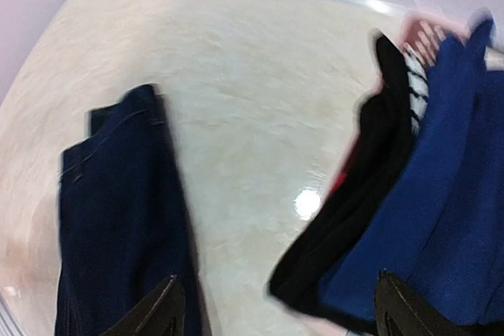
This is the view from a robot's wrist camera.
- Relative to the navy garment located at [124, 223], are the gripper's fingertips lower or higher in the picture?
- Lower
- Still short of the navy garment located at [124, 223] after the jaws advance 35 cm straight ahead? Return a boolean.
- False
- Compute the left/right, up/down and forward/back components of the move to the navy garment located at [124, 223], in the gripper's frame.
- 16.8 cm left, 11.9 cm down, 16.4 cm forward
